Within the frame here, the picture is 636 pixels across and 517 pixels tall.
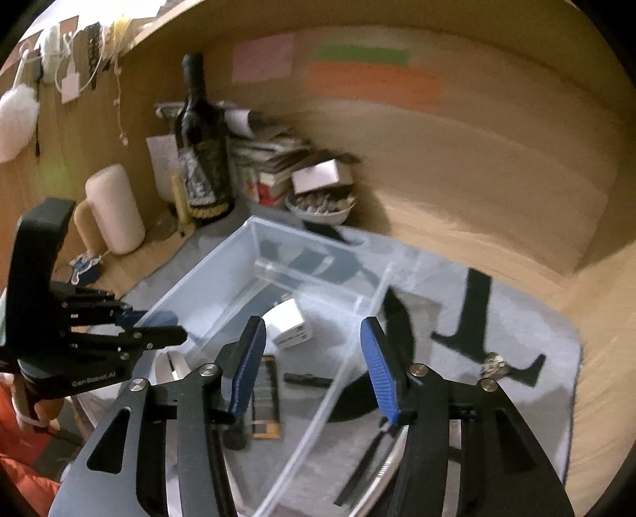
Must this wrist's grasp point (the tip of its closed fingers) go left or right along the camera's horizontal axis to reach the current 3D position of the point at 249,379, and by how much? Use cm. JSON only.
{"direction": "left", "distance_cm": 2.4}

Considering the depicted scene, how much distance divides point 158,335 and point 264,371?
95mm

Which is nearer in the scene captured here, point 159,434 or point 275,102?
point 159,434

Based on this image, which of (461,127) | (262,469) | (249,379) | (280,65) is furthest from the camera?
(280,65)

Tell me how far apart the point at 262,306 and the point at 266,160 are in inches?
7.61

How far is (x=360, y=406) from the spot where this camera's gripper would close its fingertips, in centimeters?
11.2

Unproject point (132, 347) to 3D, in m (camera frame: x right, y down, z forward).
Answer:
(-0.123, 0.058, 0.130)

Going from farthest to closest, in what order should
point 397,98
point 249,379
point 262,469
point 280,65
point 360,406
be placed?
point 280,65 → point 397,98 → point 360,406 → point 262,469 → point 249,379

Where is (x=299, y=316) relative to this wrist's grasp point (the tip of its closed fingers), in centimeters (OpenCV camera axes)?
(-1.1, 1.0, 8.0)

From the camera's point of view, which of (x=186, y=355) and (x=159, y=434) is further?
(x=186, y=355)

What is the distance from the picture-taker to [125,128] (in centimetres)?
28.9

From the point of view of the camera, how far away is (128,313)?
15.8 centimetres

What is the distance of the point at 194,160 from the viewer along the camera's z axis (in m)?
0.28

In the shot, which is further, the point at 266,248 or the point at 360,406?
the point at 266,248

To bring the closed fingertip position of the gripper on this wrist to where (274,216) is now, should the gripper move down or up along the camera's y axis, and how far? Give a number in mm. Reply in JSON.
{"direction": "up", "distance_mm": 107}

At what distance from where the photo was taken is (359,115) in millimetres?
316

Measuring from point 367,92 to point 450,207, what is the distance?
0.21m

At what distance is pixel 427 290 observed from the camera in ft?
0.92

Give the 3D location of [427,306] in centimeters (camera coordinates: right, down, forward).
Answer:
(13.8, 5.1, 26.4)

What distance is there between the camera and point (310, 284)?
280 mm

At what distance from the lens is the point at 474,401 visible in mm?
58

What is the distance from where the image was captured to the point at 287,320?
20.9cm

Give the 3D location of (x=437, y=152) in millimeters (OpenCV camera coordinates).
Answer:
(180, -158, 289)

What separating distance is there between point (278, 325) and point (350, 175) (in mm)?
272

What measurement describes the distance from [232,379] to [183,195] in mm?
400

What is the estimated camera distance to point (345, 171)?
0.35m

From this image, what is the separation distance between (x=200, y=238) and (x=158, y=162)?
0.655 feet
